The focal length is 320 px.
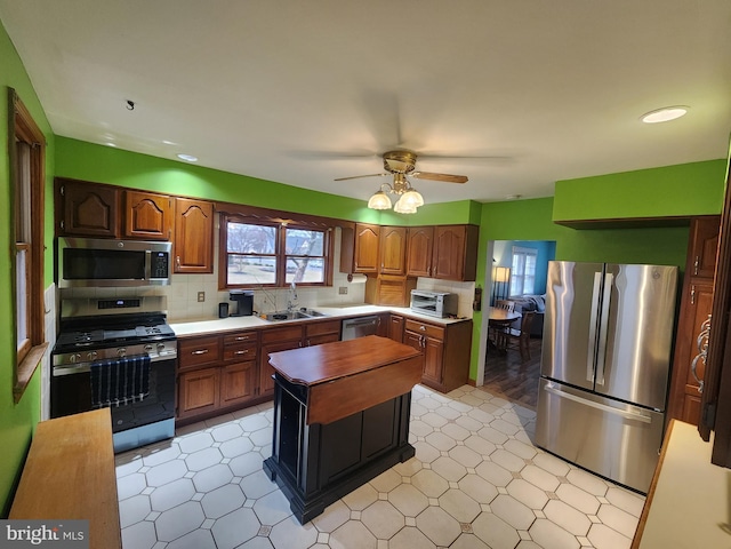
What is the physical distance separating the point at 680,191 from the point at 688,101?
3.75ft

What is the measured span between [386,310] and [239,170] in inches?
102

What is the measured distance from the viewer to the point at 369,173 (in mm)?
2998

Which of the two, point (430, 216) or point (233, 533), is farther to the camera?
point (430, 216)

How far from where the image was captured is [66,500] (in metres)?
1.17

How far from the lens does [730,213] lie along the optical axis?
91cm

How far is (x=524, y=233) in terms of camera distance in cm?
378

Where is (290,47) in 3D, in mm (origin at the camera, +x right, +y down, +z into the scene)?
(-290, -880, 1224)

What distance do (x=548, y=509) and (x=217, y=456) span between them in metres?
2.51

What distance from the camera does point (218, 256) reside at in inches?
136

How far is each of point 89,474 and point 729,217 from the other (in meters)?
2.45

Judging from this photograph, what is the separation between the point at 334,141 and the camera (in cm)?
217

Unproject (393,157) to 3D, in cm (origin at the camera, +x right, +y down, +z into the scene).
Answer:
(20, -83, 224)

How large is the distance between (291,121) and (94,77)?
95 centimetres

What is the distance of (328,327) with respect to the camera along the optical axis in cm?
386

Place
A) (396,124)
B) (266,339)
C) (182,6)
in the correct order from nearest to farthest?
(182,6), (396,124), (266,339)

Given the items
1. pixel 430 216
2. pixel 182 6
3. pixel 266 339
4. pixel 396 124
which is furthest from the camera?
pixel 430 216

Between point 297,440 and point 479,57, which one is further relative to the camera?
point 297,440

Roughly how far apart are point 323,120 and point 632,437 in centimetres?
321

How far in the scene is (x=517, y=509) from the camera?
2.19 meters

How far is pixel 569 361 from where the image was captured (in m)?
2.71

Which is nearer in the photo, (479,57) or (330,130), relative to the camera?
(479,57)

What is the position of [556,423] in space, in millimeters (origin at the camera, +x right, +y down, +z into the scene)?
(1697, 1322, 2797)
